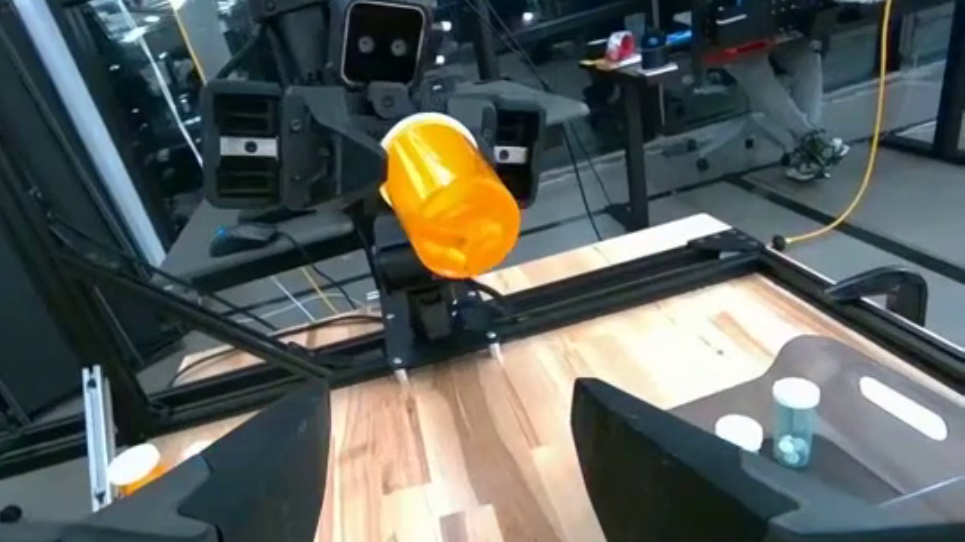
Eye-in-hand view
Which vertical edge of the picture, left or right, is nearest to the white cap at (x=795, y=390)? Format: JSON
Answer:
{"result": "right"}
Which direction, left or right from the camera's perspective, does the bottle at (x=446, y=194) travel if someone pushes it directly away from the white cap at (x=795, y=390)? Format: JSON
Answer:
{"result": "left"}
Suppose a leash fixed at the camera lets a toy go as far as the white cap at (x=795, y=390) at most. Could the toy get to the bottle at (x=446, y=194)? Format: JSON
Answer:
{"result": "yes"}
If the bottle at (x=446, y=194) is ranked as more distant from the camera than the white cap at (x=795, y=390), is that ranking wrong or correct? Format: JSON
Answer:
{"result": "wrong"}
